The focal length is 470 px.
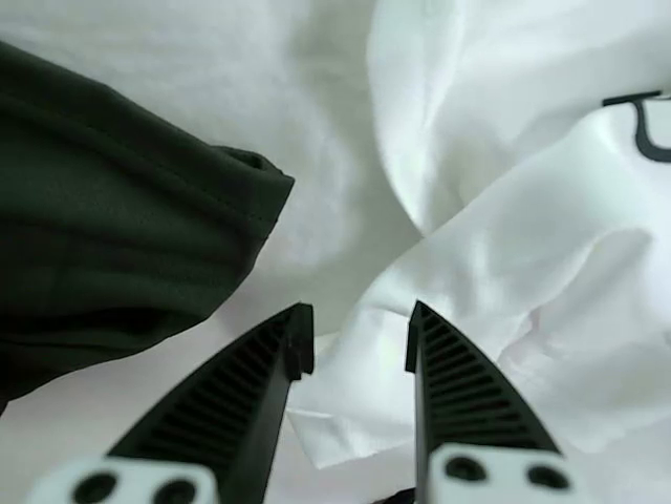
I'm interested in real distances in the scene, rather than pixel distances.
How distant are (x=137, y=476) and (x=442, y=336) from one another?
6.9 centimetres

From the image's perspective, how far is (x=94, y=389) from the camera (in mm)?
182

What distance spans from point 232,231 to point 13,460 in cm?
16.3

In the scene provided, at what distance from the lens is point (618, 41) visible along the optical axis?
0.124m

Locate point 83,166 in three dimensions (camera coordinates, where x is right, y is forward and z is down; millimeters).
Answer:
(-63, 119, -22)

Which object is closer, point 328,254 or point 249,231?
point 249,231

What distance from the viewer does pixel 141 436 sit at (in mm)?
84

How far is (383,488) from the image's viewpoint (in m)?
0.247

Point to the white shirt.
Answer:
(504,263)

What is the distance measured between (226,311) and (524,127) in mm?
112

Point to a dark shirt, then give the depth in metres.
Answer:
(105,243), 0.129 metres

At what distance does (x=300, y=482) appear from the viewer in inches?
9.30

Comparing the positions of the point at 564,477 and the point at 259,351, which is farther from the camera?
the point at 259,351

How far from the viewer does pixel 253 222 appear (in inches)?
5.02

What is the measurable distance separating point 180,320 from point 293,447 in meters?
0.103

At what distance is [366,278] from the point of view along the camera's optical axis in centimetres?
16.2

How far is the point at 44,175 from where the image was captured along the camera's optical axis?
0.120 metres

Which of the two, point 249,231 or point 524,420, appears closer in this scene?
point 524,420

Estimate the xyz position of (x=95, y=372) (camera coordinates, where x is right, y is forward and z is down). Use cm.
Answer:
(-8.9, 17.7, 4.4)
